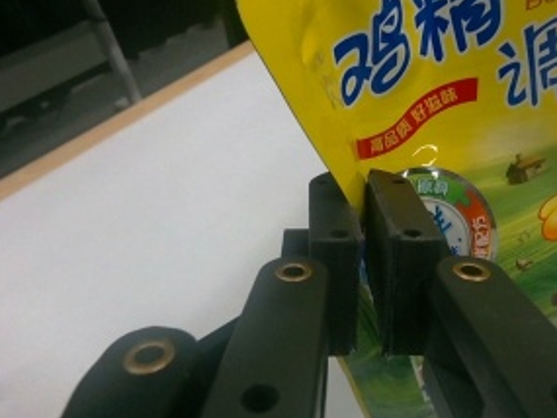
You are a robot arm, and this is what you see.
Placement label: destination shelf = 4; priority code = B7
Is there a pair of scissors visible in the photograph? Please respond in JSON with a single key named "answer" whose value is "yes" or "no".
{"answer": "no"}
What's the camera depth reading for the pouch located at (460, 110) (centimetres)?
11.8 centimetres.
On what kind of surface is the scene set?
A white tabletop with a wood-coloured edge.
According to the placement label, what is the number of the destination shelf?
The destination shelf is number 4.
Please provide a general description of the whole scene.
A black gripper with two jaws is closed around the edge of a bright yellow and green package printed with blue Chinese characters. Behind it is a white surface with a wood-coloured edge, and the area beyond that edge is dark.
